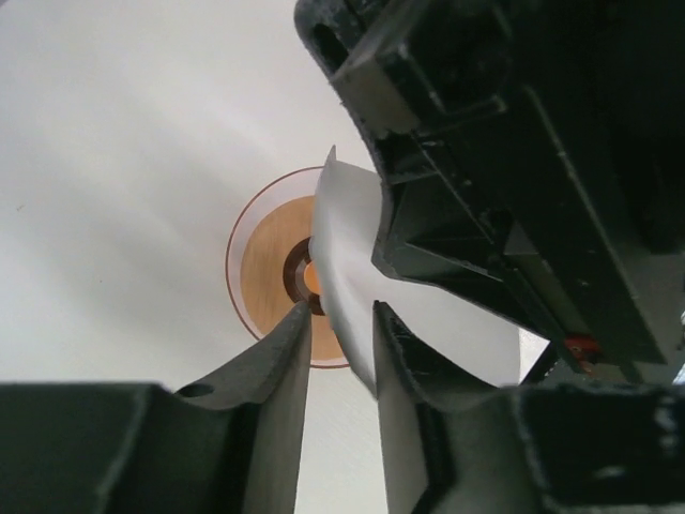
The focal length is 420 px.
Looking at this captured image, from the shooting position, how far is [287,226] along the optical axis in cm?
31.4

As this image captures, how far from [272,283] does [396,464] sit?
0.746ft

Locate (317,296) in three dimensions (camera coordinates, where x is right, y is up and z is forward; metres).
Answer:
(-0.022, -0.027, 0.317)

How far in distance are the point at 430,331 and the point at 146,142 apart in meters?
0.394

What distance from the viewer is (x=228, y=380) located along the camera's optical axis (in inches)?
3.16

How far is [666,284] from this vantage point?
6.9cm

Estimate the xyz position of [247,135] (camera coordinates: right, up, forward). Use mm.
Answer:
(-108, 137, 457)

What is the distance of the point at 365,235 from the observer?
157 mm

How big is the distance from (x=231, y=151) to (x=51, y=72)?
21.1cm

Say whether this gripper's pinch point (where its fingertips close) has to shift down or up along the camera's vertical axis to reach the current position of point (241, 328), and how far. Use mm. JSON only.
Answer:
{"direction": "down", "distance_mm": 52}

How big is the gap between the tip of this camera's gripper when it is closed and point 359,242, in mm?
28

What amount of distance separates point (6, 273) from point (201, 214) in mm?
200

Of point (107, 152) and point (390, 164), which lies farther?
point (107, 152)

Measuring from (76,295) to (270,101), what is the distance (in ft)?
0.943

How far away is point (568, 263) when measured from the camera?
0.067 m

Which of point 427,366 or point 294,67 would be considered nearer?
point 427,366

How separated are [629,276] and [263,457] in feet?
0.214

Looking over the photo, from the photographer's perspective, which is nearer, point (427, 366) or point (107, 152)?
point (427, 366)

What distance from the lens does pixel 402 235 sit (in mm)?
138

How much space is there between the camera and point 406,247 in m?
0.144

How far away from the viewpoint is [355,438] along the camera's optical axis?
42.6 centimetres

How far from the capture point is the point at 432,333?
0.188m

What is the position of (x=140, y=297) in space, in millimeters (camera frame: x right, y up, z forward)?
(-210, -37, 425)

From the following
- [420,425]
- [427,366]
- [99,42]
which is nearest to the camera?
[420,425]

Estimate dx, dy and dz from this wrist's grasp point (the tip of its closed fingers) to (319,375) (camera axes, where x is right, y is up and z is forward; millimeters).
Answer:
(-26, -101, 282)

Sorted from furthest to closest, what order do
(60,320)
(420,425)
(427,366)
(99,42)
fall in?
(99,42)
(60,320)
(427,366)
(420,425)

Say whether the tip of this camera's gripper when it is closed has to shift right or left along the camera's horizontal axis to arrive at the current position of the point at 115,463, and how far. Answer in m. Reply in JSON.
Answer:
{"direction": "left", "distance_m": 0.016}
